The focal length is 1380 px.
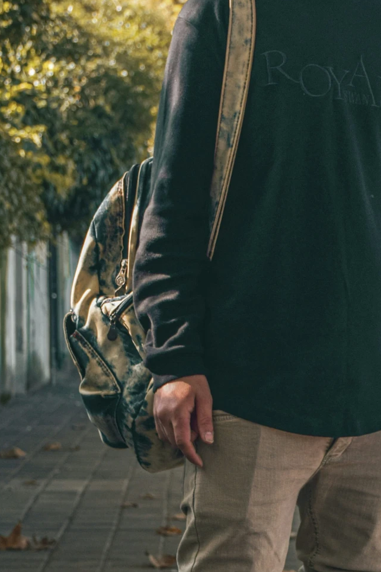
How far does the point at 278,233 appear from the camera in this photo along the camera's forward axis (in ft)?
8.67

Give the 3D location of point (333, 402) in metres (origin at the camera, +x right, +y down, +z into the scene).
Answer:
(0.27, 0.22, 2.62)

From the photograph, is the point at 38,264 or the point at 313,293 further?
the point at 38,264

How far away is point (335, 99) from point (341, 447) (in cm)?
67

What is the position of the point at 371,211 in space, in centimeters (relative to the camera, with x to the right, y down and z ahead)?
(35, -15, 270)

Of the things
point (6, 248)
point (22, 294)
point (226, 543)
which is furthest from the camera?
point (22, 294)

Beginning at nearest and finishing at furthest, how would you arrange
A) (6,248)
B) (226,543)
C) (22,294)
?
(226,543)
(6,248)
(22,294)

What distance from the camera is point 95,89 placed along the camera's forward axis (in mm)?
17463

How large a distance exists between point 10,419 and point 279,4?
11.4 meters

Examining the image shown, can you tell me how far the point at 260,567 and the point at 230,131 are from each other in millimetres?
838

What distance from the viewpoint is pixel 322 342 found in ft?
8.62

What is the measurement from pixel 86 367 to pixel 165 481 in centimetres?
675

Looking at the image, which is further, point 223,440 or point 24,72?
point 24,72

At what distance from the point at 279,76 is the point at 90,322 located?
64cm

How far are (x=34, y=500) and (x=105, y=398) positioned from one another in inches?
231

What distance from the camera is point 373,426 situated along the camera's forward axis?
269cm

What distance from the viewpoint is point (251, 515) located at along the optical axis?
8.52 ft

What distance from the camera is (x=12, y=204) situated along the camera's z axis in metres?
11.5

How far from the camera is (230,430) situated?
2621 millimetres

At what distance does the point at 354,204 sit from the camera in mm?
2669

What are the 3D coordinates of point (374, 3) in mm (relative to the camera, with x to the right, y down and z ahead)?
(373, -572, 2822)

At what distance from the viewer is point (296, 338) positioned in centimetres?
262

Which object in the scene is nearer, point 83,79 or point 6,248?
point 6,248
